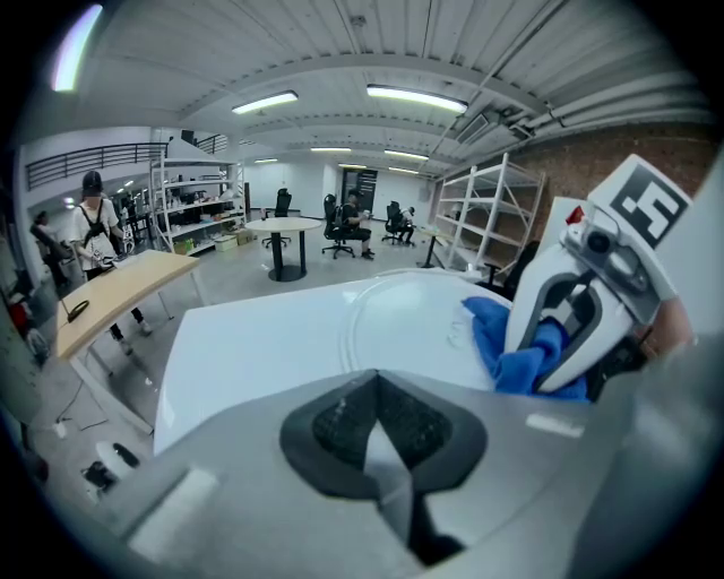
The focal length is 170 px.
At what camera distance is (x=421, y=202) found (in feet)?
16.75

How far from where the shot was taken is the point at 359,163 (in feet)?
15.15

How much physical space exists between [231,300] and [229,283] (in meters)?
0.45

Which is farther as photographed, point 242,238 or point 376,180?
point 376,180

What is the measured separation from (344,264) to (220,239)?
268.2 cm

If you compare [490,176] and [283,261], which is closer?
[490,176]

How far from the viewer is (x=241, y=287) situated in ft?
6.11

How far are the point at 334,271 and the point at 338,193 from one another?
12.613 feet

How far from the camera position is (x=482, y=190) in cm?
290.1

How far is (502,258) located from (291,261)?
339.4cm

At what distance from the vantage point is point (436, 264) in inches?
135.80

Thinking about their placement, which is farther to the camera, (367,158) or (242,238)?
(367,158)

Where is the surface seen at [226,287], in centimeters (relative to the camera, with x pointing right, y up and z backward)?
(-182.9, -1.8, -180.7)

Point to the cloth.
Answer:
(513, 355)

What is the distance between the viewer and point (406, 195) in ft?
16.53

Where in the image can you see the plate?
(406, 321)

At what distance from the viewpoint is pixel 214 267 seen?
218.5 centimetres

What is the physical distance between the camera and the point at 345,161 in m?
4.61

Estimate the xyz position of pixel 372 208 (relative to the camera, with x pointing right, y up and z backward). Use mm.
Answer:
(119, 2573, -5298)
